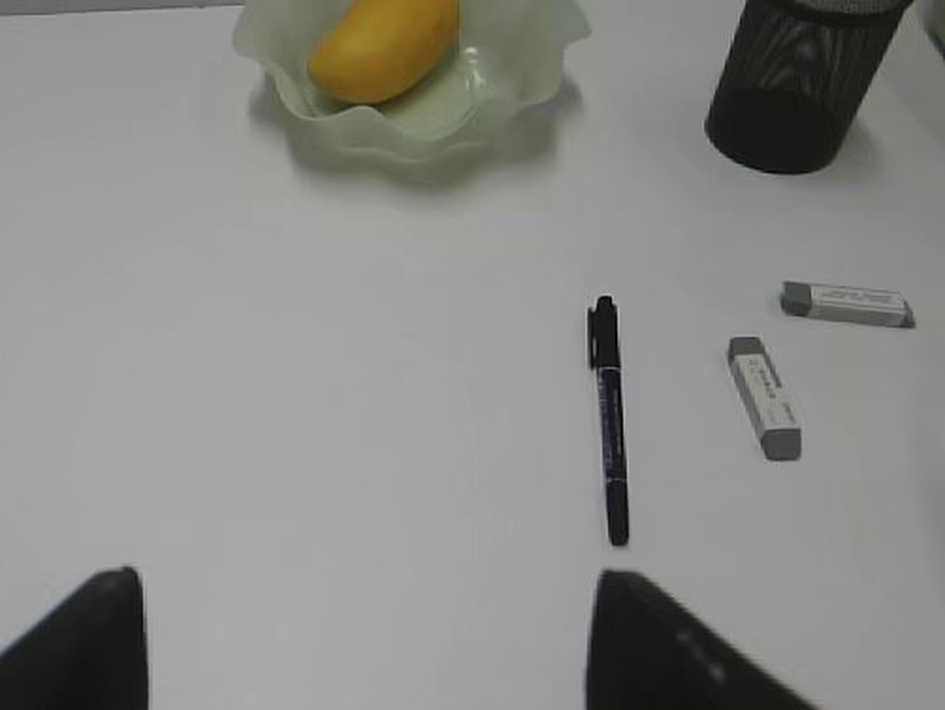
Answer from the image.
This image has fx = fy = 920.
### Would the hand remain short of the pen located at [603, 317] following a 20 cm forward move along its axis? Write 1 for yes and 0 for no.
1

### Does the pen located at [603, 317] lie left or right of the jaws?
right

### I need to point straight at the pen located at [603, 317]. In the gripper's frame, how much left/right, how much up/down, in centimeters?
right 12.6 and down 5.9

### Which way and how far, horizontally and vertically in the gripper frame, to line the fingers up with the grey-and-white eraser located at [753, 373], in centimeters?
right 19.0 and down 7.7

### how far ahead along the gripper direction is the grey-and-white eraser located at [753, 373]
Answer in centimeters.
31.7

